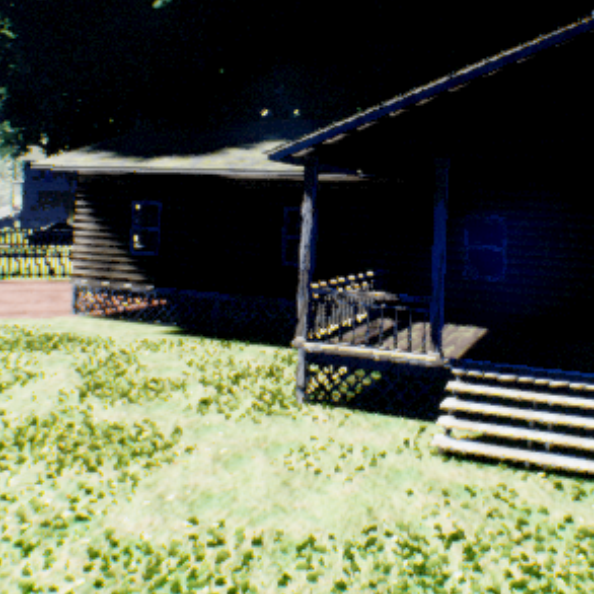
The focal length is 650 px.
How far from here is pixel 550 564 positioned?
682 centimetres

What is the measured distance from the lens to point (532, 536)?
749 centimetres

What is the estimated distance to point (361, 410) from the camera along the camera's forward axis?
12.0m

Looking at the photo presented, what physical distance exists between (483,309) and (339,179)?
4995 millimetres

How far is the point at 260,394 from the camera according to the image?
12.9m

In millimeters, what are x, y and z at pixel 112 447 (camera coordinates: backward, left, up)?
(-10078, 2504, -1984)

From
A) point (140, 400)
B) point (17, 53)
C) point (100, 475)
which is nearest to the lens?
point (100, 475)

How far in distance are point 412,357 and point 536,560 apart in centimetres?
466

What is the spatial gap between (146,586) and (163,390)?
251 inches

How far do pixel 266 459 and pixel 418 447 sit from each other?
2282 millimetres

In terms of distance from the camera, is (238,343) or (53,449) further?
(238,343)

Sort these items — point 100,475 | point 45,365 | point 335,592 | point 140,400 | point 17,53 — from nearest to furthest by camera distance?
point 335,592, point 100,475, point 140,400, point 45,365, point 17,53

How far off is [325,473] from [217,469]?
1427 millimetres

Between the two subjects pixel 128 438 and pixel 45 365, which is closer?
pixel 128 438

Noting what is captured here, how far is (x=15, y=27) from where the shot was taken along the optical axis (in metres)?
24.3

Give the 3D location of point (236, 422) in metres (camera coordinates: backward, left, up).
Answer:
(-11.31, 0.90, -1.93)

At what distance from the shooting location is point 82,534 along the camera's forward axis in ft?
25.0

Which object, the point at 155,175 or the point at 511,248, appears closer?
the point at 511,248

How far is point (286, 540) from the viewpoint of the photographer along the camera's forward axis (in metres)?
7.49

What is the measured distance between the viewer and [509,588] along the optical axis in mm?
6496

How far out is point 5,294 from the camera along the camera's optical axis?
82.3 feet

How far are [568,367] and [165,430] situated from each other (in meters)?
6.67

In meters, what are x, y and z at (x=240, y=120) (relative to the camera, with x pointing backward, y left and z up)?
(-23.68, 2.03, 6.61)
